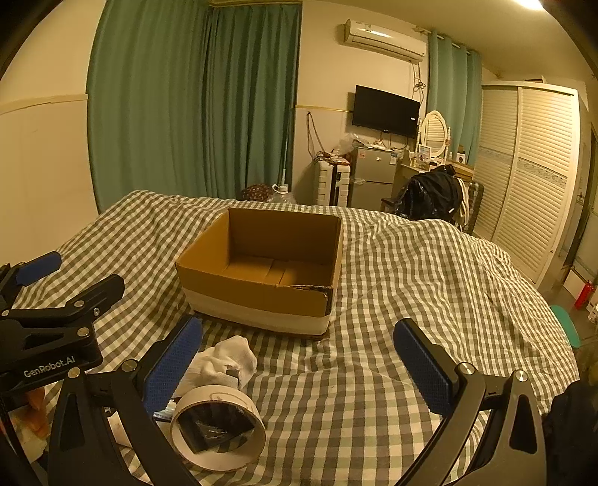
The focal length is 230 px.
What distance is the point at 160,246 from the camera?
0.425 m

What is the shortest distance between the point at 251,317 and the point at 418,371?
0.846ft

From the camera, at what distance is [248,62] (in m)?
1.710

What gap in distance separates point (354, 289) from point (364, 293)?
0.021 metres

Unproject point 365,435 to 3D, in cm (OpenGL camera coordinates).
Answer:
(5.1, -14.2, -13.0)

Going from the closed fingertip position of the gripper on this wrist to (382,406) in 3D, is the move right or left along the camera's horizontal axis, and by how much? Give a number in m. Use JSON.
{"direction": "right", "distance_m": 0.070}

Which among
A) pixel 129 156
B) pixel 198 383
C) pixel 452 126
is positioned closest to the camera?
pixel 198 383

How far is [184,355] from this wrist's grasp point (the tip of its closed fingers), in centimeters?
6.9

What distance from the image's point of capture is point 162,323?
1.042 ft

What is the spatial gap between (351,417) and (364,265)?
0.312m

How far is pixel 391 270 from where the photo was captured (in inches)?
16.08

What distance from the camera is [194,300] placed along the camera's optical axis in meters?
0.313

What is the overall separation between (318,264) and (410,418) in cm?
34.8

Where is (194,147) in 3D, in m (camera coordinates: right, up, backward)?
(-0.972, 0.960, -1.836)

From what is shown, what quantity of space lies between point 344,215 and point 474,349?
43.1cm

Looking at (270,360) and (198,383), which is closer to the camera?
(198,383)

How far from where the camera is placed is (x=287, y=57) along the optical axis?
1.713m

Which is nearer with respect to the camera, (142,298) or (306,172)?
(142,298)

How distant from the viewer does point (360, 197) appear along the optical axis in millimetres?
2006

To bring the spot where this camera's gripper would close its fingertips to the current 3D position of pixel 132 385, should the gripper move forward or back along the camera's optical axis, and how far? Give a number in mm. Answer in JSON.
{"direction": "back", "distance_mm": 79}

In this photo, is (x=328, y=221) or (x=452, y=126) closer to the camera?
(x=328, y=221)

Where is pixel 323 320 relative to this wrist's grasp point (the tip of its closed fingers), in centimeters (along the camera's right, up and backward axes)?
(3.0, -5.2, -15.8)

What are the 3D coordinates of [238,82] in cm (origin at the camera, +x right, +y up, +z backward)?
(-61.6, 171.2, -181.7)

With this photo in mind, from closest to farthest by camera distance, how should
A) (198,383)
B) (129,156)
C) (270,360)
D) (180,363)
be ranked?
(180,363) < (198,383) < (270,360) < (129,156)

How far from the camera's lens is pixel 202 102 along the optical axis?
177.5 cm

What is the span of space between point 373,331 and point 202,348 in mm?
246

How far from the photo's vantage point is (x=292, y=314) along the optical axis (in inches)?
11.22
